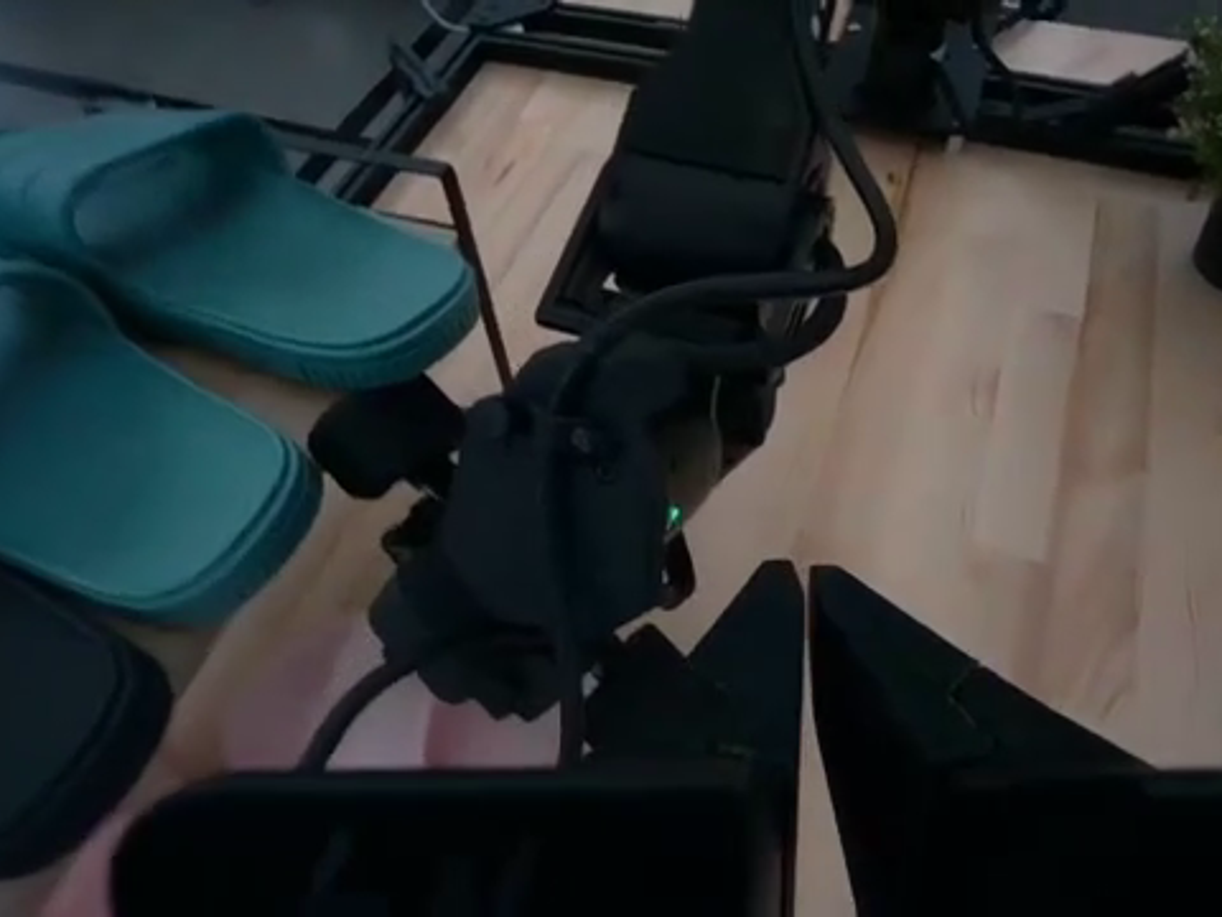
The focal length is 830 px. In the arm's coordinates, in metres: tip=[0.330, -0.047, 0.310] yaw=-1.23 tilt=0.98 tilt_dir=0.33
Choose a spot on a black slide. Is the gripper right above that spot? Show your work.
Black slide: at (42, 699)
Going straight down, the gripper lands: below the picture
Offset right in the picture ~ -0.213 m
Offset up in the picture ~ 0.039 m
Picture right, in the arm's axes = (cos(yaw), sin(yaw)) = (cos(-1.23), sin(-1.23)) = (0.334, -0.942)
Picture up, in the arm's axes = (-sin(yaw), cos(yaw)) = (0.942, 0.334)
Move = offset right * picture right + offset up * picture up = -0.213 * (0.334, -0.942) + 0.039 * (0.942, 0.334) = (-0.034, 0.214) m
Target = tip + move = (0.330, -0.047) + (-0.034, 0.214) = (0.296, 0.167) m
Distance to move = sqrt((-0.034)**2 + 0.214**2) = 0.217 m
Lined up (within 0.02 m)? 0.217 >= 0.02, so no
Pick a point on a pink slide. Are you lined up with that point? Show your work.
Pink slide: at (413, 734)
Going straight down, the gripper lands: below the picture
Offset right in the picture ~ -0.161 m
Offset up in the picture ~ 0.082 m
Picture right, in the arm's axes = (cos(yaw), sin(yaw)) = (cos(-1.23), sin(-1.23)) = (0.334, -0.942)
Picture up, in the arm's axes = (-sin(yaw), cos(yaw)) = (0.942, 0.334)
Move = offset right * picture right + offset up * picture up = -0.161 * (0.334, -0.942) + 0.082 * (0.942, 0.334) = (0.023, 0.179) m
Target = tip + move = (0.330, -0.047) + (0.023, 0.179) = (0.353, 0.132) m
Distance to move = sqrt(0.023**2 + 0.179**2) = 0.180 m
Lined up (within 0.02 m)? 0.180 >= 0.02, so no
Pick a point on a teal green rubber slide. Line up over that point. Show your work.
Teal green rubber slide: at (92, 469)
Going straight down, the gripper lands: below the picture
Offset right in the picture ~ -0.232 m
Offset up in the picture ~ 0.120 m
Picture right, in the arm's axes = (cos(yaw), sin(yaw)) = (cos(-1.23), sin(-1.23)) = (0.334, -0.942)
Picture up, in the arm's axes = (-sin(yaw), cos(yaw)) = (0.942, 0.334)
Move = offset right * picture right + offset up * picture up = -0.232 * (0.334, -0.942) + 0.120 * (0.942, 0.334) = (0.036, 0.259) m
Target = tip + move = (0.330, -0.047) + (0.036, 0.259) = (0.366, 0.212) m
Distance to move = sqrt(0.036**2 + 0.259**2) = 0.261 m
Lined up before moving (within 0.02 m)? 0.261 >= 0.02, so no
